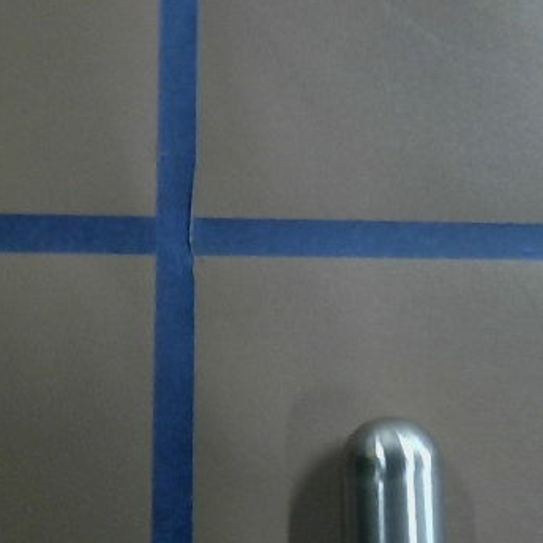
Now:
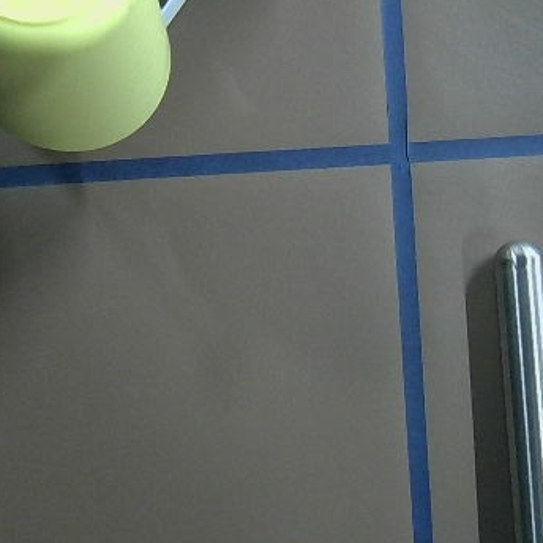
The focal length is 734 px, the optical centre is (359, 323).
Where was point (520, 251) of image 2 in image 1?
[393, 445]
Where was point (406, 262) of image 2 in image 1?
[172, 447]
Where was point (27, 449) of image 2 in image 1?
out of view
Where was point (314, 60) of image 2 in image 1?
[24, 54]
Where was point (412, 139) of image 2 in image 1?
[201, 212]
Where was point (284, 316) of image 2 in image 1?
out of view
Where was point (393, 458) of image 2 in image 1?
out of view
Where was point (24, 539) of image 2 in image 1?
out of view
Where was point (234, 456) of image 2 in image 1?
out of view
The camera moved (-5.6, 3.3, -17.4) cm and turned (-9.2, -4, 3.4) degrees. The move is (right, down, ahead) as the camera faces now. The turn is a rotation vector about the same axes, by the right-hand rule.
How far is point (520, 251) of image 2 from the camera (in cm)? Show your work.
Same point in image 1: (393, 445)
Lens distortion: small
Corrected for the turn = (393, 445) rotated by (9.2, 4, -3.4) degrees = (448, 323)
Shift in x = 448 − 520 = -72 px
Pixels from centre = 448 − 359 = 89 px
Depth = (focal length × move right − pixels from centre × move ahead) ÷ shift = (734 × (-5.6) − 89 × (-17.4)) ÷ (-72) = (-4110.4 − (-1548.6)) ÷ (-72) = -2561.8 ÷ (-72) = 35.6 cm
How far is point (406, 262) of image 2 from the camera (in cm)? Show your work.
Same point in image 1: (172, 447)
Lens distortion: small
Corrected for the turn = (172, 447) rotated by (9.2, 4, -3.4) degrees = (232, 336)
Shift in x = 232 − 406 = -174 px
Pixels from centre = 232 − 359 = -127 px
Depth = (focal length × move right − pixels from centre × move ahead) ÷ shift = (734 × (-5.6) − (-127) × (-17.4)) ÷ (-174) = (-4110.4 − 2209.8) ÷ (-174) = -6320.2 ÷ (-174) = 36.3 cm
